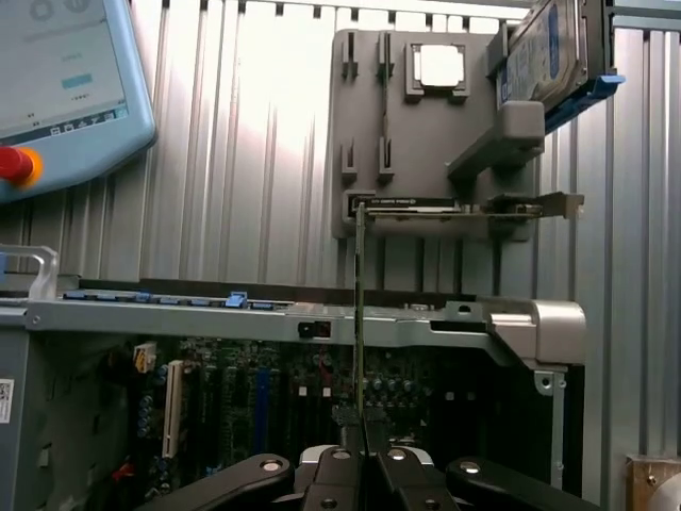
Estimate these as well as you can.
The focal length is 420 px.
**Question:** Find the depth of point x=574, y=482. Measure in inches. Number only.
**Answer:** 10.0

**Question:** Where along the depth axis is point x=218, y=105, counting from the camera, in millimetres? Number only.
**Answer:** 429

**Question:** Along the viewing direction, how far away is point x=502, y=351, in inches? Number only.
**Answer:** 10.7

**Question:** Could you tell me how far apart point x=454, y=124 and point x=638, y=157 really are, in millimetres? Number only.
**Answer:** 207

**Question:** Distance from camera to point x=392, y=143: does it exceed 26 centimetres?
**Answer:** Yes

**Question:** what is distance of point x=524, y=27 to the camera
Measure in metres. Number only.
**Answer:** 0.365

